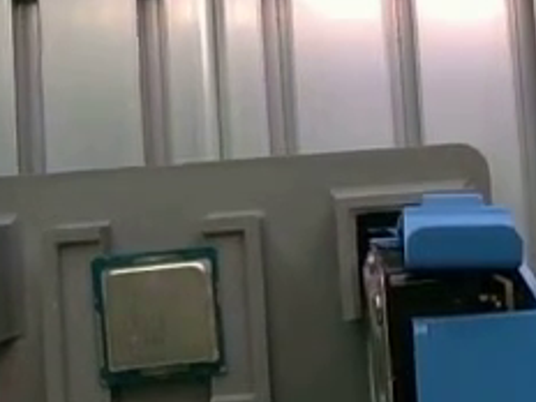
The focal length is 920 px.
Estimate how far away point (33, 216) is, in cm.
27.3
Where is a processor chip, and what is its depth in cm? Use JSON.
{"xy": [155, 296], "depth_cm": 26.2}
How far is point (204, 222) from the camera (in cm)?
26.9
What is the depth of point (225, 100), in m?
0.287
